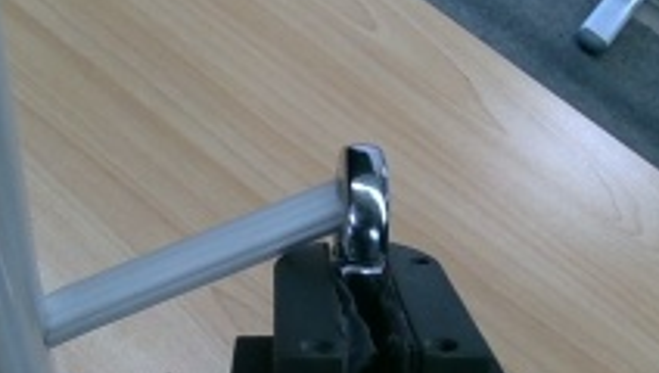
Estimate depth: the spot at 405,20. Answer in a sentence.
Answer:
The spot at 405,20 is at a depth of 370 mm.
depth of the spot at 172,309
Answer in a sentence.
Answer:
The depth of the spot at 172,309 is 248 mm.
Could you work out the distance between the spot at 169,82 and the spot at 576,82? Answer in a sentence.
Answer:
A string stretched from the spot at 169,82 to the spot at 576,82 would measure 1197 mm.
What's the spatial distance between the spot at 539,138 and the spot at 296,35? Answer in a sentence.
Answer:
The spot at 539,138 and the spot at 296,35 are 132 mm apart.
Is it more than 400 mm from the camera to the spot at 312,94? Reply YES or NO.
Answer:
NO.
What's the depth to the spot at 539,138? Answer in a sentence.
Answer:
In camera coordinates, the spot at 539,138 has a depth of 353 mm.
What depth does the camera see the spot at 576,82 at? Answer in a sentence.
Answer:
The spot at 576,82 is at a depth of 1358 mm.
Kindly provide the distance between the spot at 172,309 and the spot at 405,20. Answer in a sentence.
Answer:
The vector from the spot at 172,309 to the spot at 405,20 has a length of 205 mm.
